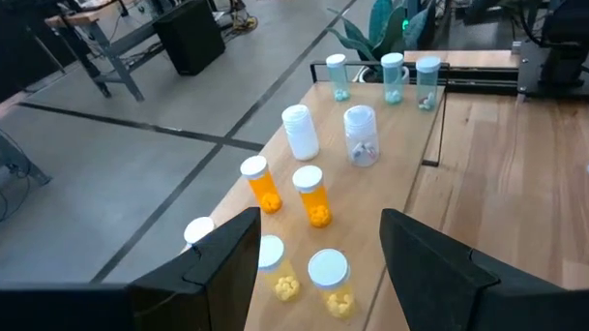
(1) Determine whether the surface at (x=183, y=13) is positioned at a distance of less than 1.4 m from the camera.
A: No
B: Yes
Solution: A
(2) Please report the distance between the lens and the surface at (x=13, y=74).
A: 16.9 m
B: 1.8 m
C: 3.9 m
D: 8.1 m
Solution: C
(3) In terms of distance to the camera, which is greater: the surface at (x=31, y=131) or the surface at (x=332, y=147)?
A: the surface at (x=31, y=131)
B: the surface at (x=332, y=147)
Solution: A
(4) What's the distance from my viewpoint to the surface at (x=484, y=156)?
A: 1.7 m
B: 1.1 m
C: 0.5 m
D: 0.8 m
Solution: C
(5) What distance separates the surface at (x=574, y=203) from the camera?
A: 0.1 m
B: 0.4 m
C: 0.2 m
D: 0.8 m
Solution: B
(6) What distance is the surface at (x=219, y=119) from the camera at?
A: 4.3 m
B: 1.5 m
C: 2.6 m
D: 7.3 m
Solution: C
